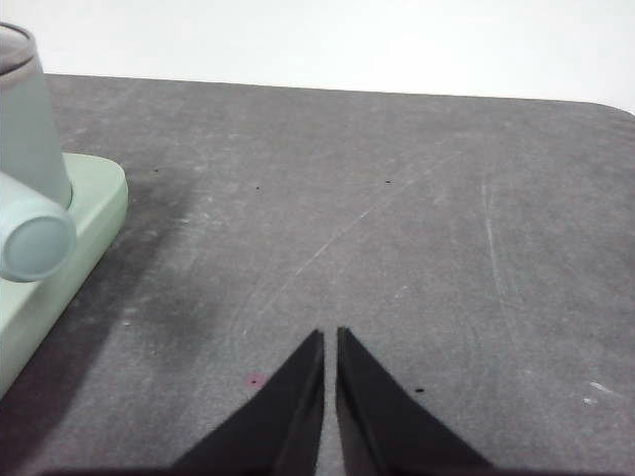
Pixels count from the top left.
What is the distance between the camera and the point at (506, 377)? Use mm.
257
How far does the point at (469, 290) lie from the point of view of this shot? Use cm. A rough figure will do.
32
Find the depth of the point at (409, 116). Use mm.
594
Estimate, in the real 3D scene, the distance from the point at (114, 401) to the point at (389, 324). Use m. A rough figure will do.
0.16
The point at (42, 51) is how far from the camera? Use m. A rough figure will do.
0.67
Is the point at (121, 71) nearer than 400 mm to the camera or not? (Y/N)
N
